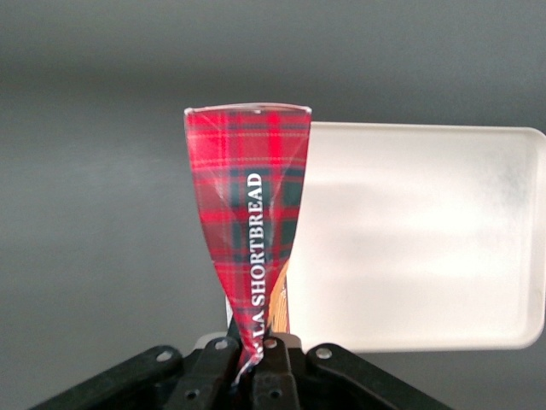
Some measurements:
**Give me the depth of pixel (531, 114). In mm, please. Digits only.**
400

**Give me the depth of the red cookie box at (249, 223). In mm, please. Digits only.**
107

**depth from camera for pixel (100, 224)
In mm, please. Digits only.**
378

